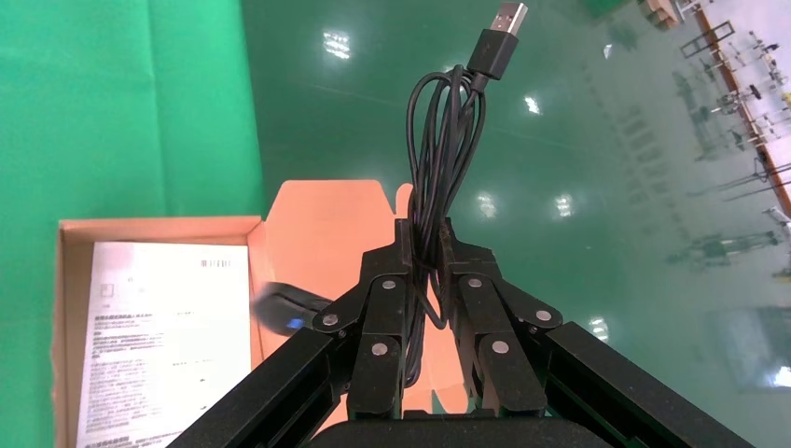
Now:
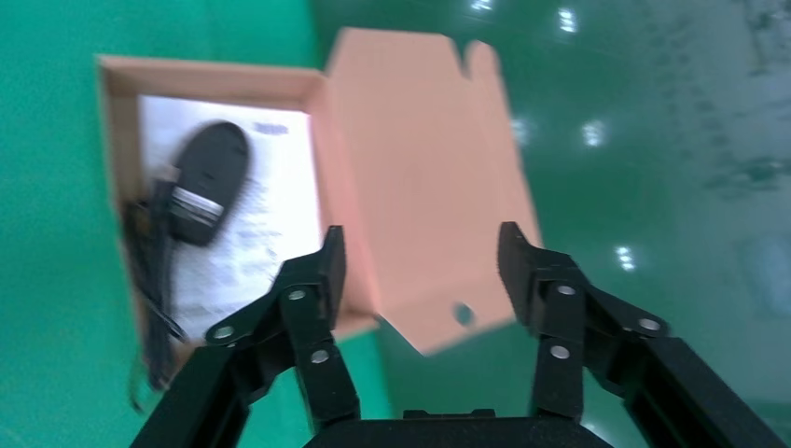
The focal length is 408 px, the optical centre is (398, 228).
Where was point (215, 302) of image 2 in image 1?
[143, 436]
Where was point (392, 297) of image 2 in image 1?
hidden
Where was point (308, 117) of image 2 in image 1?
[249, 250]
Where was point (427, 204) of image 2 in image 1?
hidden
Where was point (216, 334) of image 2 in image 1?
on the gripper
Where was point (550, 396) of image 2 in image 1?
on the gripper
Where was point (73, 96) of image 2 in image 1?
[33, 248]
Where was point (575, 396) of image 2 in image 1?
on the gripper
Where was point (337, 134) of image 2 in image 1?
[270, 272]
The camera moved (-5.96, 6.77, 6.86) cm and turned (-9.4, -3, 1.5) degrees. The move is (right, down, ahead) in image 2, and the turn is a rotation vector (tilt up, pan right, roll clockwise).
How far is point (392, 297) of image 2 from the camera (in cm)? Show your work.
Match in image 1: hidden, so can't triangulate
Estimated depth ≈ 39.0 cm
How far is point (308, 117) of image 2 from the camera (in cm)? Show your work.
Match in image 1: (249, 250)
Lens distortion: small
With the camera's turn undone = (249, 250) rotated by (9.4, 3, -1.5) degrees = (272, 187)
Shift in y = 187 - 117 = 70 px
Pixels from centre = 187 - 228 = -41 px
Depth = (focal length × move down - pixels from centre × move ahead) / shift = (408 × 6.77 - (-41) × 6.86) / 70 = (2762.16 - (-281.26)) / 70 = 3043.42 / 70 = 43.5 cm
